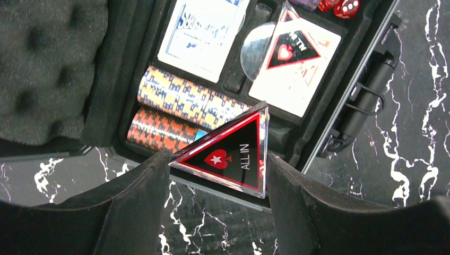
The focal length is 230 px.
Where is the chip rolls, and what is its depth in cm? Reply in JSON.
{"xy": [185, 98], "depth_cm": 23.0}
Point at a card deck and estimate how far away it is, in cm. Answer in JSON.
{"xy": [204, 34], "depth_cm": 22.8}
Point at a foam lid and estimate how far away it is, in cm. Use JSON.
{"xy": [42, 69], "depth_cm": 17.9}
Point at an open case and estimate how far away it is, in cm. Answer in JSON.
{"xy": [339, 79], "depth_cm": 23.3}
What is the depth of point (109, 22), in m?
0.200
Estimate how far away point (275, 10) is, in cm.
23.1
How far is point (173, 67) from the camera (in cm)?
23.9
